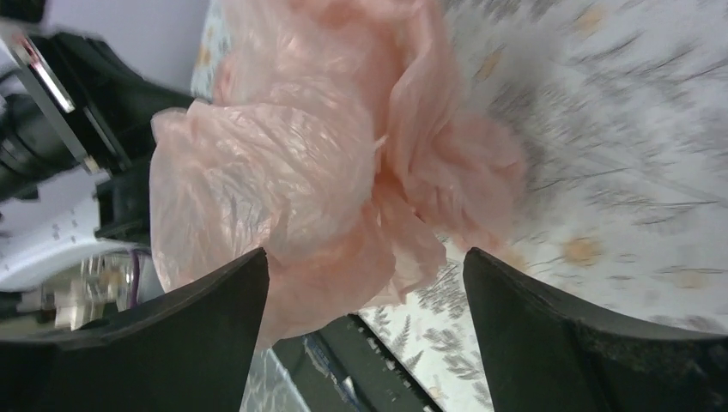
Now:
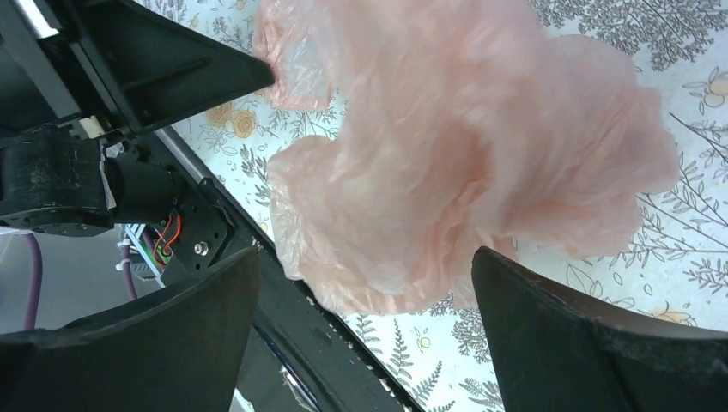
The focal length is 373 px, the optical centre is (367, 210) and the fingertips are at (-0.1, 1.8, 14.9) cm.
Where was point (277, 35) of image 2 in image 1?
[228, 81]
